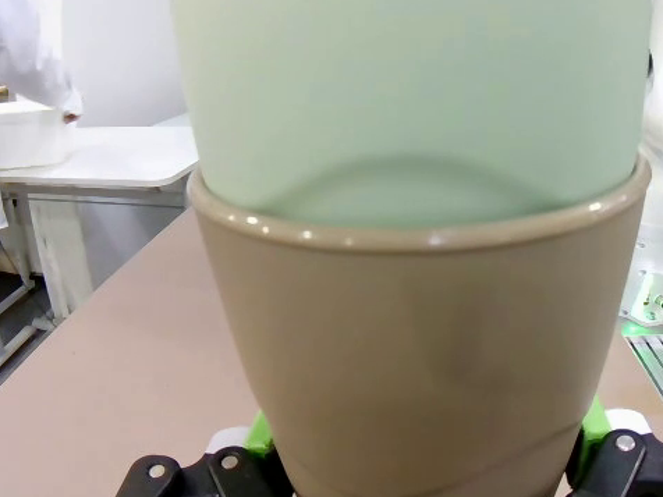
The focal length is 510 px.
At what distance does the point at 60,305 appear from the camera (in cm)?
204.6

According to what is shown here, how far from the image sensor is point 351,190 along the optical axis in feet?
0.20

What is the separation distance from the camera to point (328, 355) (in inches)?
2.83

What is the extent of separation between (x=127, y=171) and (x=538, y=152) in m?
1.14

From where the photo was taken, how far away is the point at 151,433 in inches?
14.39

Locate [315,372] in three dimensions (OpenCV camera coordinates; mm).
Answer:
(-3, 19, 75)

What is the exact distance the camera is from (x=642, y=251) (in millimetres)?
731

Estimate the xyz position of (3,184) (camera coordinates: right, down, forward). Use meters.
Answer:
(-0.821, -0.147, 1.067)

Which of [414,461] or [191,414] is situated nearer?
[414,461]

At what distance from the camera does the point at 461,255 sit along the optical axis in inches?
2.36

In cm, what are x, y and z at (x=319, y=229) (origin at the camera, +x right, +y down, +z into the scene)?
(-0.2, -0.2, 6.3)

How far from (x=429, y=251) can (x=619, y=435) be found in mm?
68

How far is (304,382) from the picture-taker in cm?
7.8

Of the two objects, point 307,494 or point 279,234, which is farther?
point 307,494

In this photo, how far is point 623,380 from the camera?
41.3 cm

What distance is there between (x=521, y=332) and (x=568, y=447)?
0.05m

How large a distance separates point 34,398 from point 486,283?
455 mm

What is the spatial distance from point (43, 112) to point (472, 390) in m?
1.38

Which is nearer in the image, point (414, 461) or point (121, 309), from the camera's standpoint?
point (414, 461)

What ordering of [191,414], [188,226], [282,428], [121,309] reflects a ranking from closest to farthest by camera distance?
[282,428], [191,414], [121,309], [188,226]

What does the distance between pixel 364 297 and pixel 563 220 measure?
2.8 centimetres

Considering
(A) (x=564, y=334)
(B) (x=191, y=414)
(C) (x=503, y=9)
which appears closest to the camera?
(C) (x=503, y=9)

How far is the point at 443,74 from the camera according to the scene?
0.176 ft
